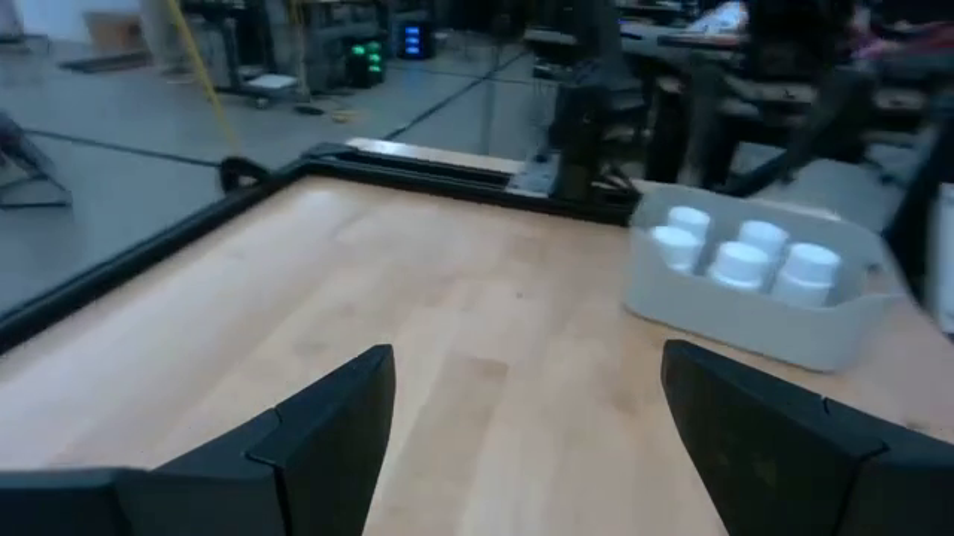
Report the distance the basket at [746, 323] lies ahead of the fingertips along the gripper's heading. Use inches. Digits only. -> 9.7
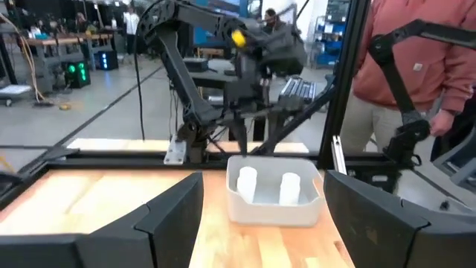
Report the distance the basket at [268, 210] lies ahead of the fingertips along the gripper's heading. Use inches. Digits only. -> 10.8
